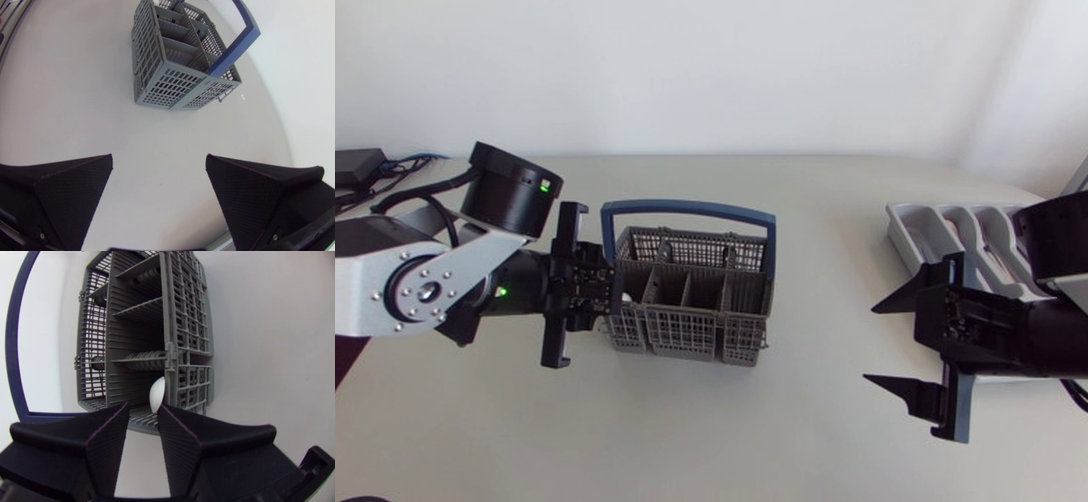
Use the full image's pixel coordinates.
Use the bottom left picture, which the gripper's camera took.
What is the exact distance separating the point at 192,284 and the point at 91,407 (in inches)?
6.92

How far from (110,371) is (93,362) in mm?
55

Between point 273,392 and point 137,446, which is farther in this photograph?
point 137,446

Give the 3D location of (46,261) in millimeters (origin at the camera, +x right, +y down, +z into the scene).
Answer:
(-589, -585, 464)

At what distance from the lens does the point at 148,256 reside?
180 mm

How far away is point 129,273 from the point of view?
5.72 inches

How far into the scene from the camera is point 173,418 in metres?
0.072

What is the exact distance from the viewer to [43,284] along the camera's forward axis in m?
0.469

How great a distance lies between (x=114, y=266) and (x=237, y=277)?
16.5 centimetres

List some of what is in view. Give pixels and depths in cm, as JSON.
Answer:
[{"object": "basket", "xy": [135, 334], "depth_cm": 17.4}]

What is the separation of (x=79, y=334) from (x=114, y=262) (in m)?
0.107

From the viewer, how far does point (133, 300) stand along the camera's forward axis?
0.550 ft

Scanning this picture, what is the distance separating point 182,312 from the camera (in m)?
0.125

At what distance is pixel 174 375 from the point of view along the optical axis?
4.34 inches

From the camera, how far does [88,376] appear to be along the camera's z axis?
0.194 m

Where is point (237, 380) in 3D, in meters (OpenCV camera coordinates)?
(0.091, 0.006, 0.191)

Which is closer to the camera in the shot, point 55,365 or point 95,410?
point 95,410

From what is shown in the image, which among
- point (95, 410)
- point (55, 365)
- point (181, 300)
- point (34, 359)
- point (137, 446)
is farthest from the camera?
point (55, 365)
